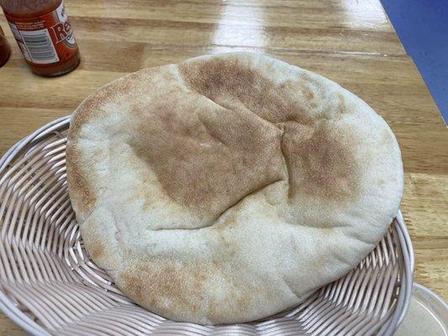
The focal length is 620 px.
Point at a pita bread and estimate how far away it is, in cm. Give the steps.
Location: (230, 184)
Edge pixels: (69, 189), (402, 181)
Size in pixels = sqrt((402 - 69)^2 + (189 - 181)^2) = 333 px
True size: about 24.0 cm
Distance = focal length * true size / size in pixels = 620 * 24.0 / 333 = 44.7 cm
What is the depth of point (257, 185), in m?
0.447
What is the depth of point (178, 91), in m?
0.467
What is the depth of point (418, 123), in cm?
57.2
